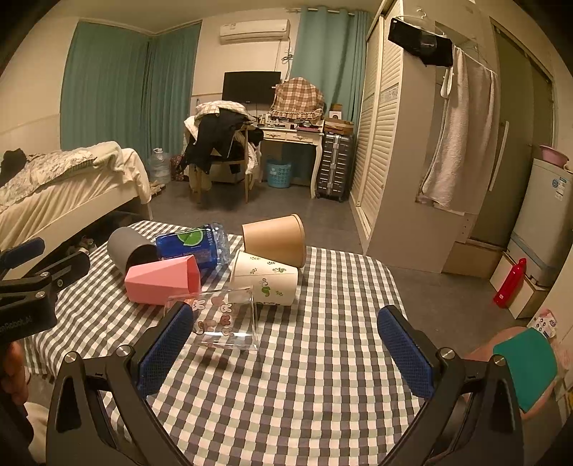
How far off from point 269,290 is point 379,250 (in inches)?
46.04

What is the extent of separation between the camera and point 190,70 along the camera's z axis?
2.200 m

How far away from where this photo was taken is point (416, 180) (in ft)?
3.339

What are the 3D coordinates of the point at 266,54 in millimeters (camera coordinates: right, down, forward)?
(-241, -2275, 1971)

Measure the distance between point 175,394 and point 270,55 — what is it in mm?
3009

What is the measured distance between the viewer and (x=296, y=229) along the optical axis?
32.0cm

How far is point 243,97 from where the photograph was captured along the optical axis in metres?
2.245

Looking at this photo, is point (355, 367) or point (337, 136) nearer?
point (355, 367)

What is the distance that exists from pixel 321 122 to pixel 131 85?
2861 mm

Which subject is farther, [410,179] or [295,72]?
[295,72]

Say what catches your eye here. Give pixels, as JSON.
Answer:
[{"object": "clear glass cup", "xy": [222, 323]}, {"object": "green seat", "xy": [523, 358]}]

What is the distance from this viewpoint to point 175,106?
2.486m

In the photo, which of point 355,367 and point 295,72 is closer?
point 355,367

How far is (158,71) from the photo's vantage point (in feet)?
7.238

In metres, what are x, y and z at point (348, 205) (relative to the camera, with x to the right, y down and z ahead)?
(0.648, -0.363, 2.208)

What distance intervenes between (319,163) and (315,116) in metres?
0.568

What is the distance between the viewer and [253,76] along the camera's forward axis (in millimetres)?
2102

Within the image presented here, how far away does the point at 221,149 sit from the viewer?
144.9 cm
